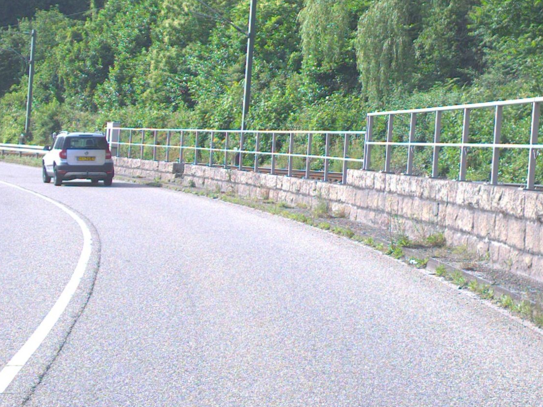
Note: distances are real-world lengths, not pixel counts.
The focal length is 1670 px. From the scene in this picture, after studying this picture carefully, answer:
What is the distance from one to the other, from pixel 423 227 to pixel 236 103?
171 ft

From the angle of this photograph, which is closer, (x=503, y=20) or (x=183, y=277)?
(x=183, y=277)

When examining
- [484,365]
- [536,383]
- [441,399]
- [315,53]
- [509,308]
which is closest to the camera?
[441,399]

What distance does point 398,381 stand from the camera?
1058cm

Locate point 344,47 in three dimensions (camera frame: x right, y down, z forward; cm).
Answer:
(285, -609, 6563)

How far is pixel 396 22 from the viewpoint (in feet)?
204

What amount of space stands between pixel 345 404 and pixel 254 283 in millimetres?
8281

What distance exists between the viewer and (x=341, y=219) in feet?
99.0

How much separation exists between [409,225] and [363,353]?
1074 cm

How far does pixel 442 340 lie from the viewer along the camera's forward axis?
42.5 ft

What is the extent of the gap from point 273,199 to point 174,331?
24.8 m

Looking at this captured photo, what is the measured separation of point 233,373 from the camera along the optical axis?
11015 millimetres

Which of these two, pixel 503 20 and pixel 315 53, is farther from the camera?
pixel 315 53

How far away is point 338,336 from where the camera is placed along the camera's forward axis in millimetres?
13105

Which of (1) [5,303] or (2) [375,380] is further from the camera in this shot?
(1) [5,303]

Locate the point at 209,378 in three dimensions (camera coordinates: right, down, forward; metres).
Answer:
(-0.40, 1.12, 10.82)

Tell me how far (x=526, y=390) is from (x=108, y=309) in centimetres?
566

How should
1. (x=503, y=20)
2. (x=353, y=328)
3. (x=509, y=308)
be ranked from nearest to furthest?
(x=353, y=328), (x=509, y=308), (x=503, y=20)

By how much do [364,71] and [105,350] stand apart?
56.4 meters

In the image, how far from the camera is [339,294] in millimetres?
16722

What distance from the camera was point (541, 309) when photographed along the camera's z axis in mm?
14518

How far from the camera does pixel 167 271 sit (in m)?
19.4

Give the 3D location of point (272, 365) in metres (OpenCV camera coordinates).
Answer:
(0.01, 1.10, 11.42)
